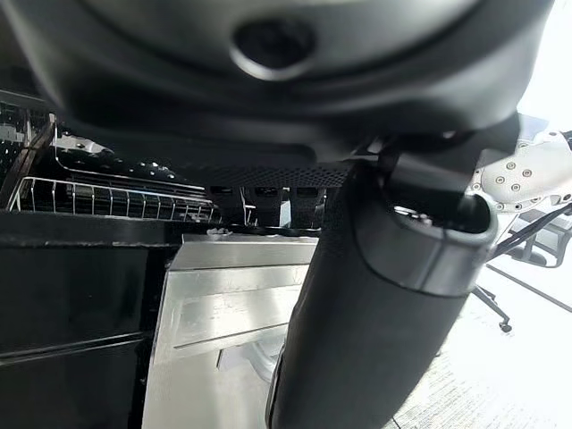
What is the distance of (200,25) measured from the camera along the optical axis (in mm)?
42

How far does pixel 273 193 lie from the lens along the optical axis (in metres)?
0.117

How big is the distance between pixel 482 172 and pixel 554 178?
5.1cm

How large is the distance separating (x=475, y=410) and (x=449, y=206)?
3.347 feet

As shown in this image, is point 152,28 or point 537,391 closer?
point 152,28

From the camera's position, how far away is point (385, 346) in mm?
68

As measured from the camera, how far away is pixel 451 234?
0.183 ft

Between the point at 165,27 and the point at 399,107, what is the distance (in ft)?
0.137

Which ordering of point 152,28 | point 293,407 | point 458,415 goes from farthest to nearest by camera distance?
point 458,415 > point 293,407 > point 152,28

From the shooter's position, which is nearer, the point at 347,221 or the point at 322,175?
the point at 347,221

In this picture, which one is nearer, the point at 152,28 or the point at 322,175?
the point at 152,28

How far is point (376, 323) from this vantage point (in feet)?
0.214

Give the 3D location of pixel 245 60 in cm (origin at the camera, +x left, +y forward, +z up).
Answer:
(0.9, 4.7, 2.8)

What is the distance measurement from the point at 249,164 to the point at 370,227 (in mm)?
33

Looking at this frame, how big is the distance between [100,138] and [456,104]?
7.0 centimetres

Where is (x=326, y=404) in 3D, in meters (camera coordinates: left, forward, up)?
(-0.008, 0.079, -0.052)

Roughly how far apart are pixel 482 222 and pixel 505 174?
23.9 centimetres

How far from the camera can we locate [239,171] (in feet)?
0.278

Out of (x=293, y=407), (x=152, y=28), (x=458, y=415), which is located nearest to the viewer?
(x=152, y=28)

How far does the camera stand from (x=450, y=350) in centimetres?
100.5

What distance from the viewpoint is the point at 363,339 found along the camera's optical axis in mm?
68

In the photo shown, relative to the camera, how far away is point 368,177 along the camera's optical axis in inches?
2.50

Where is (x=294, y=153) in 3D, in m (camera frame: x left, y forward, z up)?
(0.001, 0.062, 0.017)
